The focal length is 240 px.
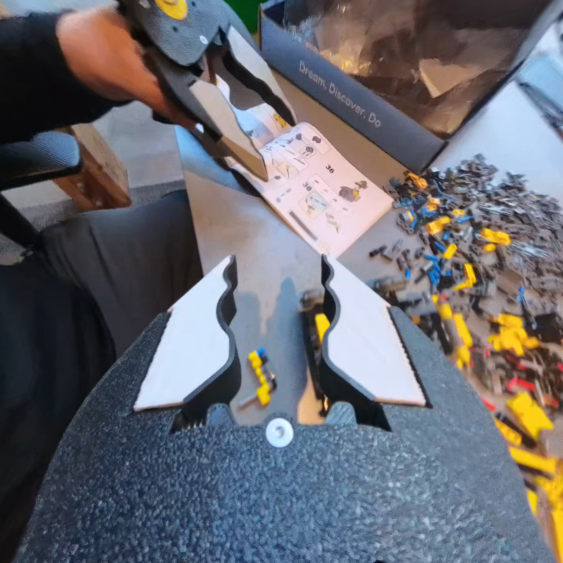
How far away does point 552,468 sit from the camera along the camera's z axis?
0.221m

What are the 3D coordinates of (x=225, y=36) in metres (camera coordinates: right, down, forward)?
(-0.049, -0.217, 0.209)

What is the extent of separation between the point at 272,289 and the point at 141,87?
21.9 centimetres

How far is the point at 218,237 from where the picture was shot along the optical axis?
28.0cm

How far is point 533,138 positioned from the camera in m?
0.373

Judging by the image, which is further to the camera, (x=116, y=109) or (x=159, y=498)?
(x=116, y=109)

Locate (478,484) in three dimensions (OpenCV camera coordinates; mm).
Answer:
(40, 41, 47)

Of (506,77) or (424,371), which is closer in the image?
(424,371)

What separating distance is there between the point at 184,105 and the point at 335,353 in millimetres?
223

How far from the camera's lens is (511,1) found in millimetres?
259

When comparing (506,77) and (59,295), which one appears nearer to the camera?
(59,295)

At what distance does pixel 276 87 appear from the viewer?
9.63 inches

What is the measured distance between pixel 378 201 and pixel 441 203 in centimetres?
8.8

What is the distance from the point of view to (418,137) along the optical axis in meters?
0.295

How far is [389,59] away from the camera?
0.304 m

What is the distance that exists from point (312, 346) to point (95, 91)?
31.9cm

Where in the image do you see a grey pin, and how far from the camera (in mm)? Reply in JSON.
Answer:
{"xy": [249, 401], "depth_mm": 229}

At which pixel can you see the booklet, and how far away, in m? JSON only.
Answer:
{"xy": [320, 195], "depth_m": 0.306}

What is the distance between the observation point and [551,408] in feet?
0.799
